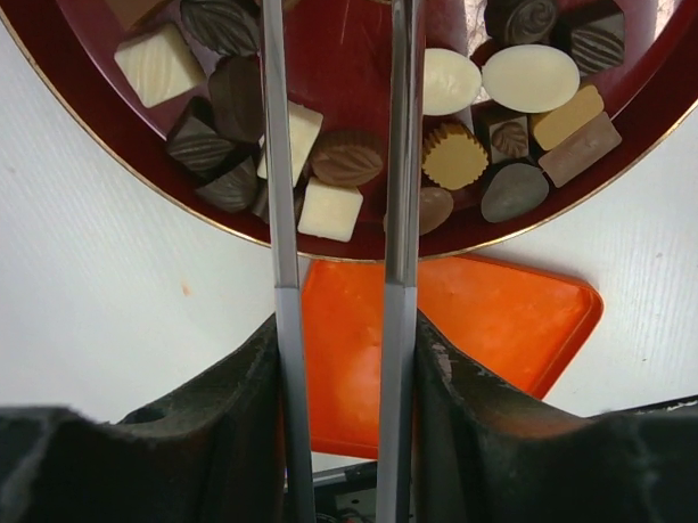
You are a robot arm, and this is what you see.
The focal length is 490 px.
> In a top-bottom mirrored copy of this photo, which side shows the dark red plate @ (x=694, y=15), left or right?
right
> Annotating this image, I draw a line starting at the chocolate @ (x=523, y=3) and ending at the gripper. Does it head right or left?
left
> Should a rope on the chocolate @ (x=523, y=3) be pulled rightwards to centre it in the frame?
no
